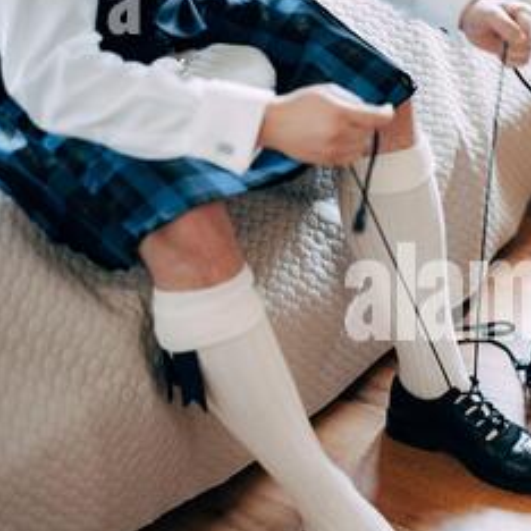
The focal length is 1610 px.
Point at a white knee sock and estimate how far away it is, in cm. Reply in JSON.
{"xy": [293, 445], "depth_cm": 203.6}
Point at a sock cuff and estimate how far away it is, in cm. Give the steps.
Pixel: (207, 314)
Edges: (155, 330), (259, 298)
Span in the image = sqrt((259 - 155)^2 + (330 - 298)^2) = 109 px
Real span: about 13.2 cm
Depth = focal length * real span / span in the image = 1610 * 13.2 / 109 = 195.0 cm
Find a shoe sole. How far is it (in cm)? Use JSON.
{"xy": [479, 475], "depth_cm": 230.8}
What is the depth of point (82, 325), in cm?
198.2
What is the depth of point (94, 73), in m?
1.83
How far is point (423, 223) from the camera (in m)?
2.22
